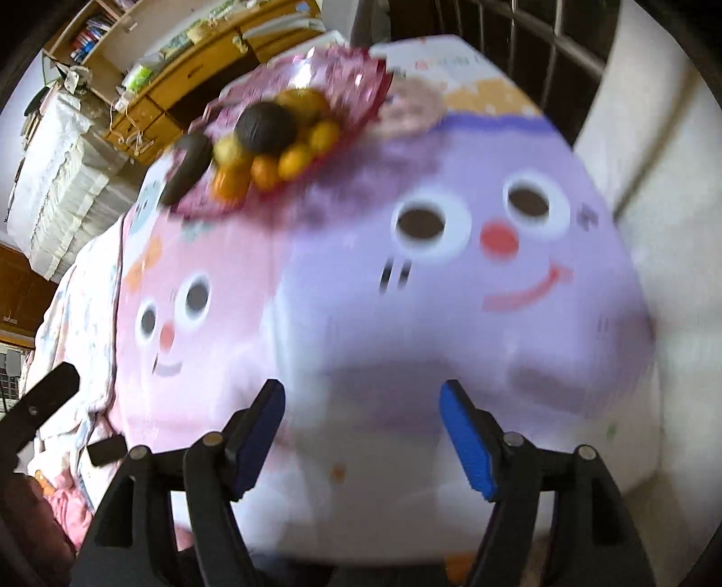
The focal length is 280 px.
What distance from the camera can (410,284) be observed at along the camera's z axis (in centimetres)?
20.8

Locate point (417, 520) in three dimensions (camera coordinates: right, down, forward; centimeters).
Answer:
(4.3, 16.5, 16.8)

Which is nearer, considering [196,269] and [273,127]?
[273,127]

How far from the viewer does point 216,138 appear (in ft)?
0.908

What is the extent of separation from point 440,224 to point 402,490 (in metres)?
0.213

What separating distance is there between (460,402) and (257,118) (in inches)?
9.83

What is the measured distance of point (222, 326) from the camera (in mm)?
249

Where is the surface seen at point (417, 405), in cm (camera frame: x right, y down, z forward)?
(4.0, 6.8, 18.9)

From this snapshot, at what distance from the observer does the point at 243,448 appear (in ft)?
0.235

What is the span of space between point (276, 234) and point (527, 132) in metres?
0.285

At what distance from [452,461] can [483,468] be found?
0.126 metres

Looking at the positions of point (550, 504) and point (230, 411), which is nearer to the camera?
point (550, 504)

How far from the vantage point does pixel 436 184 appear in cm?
22.0

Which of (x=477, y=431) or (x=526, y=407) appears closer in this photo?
(x=477, y=431)

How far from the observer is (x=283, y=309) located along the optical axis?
0.766 feet

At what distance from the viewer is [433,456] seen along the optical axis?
0.178 m

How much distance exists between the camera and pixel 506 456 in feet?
0.220

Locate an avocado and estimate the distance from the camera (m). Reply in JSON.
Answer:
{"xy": [266, 124], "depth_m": 0.181}
